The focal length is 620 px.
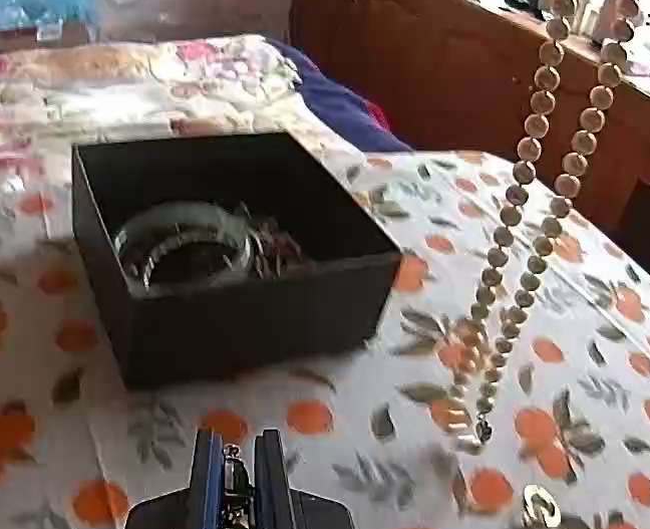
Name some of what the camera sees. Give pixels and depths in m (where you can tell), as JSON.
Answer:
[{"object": "clear bangle", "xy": [186, 246]}, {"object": "gold ring", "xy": [542, 504]}, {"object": "black open box", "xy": [241, 316], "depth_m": 0.252}]

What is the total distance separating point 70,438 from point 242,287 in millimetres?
93

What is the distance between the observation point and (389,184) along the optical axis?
1.515ft

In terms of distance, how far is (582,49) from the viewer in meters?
1.429

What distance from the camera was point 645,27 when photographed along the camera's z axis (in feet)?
4.752

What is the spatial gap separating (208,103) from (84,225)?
100.3cm

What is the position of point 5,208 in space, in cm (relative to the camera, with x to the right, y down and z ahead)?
(-19.1, -3.6, 33.5)

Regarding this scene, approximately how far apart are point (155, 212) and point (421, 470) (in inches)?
7.24

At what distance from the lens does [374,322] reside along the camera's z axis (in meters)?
0.301

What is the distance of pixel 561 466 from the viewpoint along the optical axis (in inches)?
10.84

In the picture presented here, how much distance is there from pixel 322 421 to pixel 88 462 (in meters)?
0.103

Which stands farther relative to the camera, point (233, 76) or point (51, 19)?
point (51, 19)

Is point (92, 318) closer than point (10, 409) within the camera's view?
No

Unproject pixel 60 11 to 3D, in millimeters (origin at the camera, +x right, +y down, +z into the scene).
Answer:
(-811, -818, 1714)

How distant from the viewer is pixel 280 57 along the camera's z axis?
1467 millimetres

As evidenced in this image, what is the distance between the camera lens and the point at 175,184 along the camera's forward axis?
1.099ft

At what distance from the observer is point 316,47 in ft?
7.277

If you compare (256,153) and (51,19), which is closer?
(256,153)
